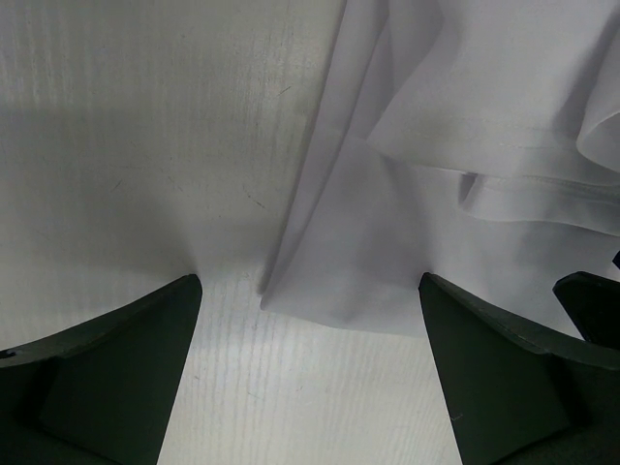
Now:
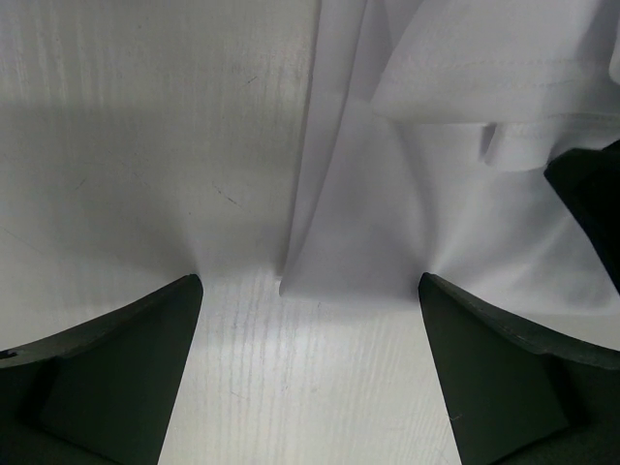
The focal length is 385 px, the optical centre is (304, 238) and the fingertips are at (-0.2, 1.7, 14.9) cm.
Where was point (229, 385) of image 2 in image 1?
[246, 385]
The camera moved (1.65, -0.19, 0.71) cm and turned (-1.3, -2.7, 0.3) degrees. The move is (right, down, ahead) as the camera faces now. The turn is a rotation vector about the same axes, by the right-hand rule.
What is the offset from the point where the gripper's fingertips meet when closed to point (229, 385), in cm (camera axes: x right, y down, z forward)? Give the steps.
Same point in image 1: (246, 385)
Lens distortion: small
With the camera's turn undone = (246, 385) rotated by (1.3, 2.7, -0.3) degrees = (266, 374)
Disparity in x = 266 - 229 = 37 px
Pixels from centre = 266 - 304 = -38 px
Depth = (focal length × move right - pixels from centre × move ahead) / disparity = (385 × 1.65 - (-38) × 0.71) / 37 = (635.25 - (-26.98)) / 37 = 662.23 / 37 = 17.9 cm
Right of the camera = (x - centre x) × depth / focal length = (229 - 304) × 17.9 / 385 = -3.5 cm
Down from the camera = (y - centre y) × depth / focal length = (385 - 238) × 17.9 / 385 = 6.8 cm
From the fingertips = (right, down, depth) - fingertips = (-3.5, 6.8, 17.9) - (-0.2, 1.7, 14.9) = (-3.3, 5.1, 3.0) cm
Between the fingers? no
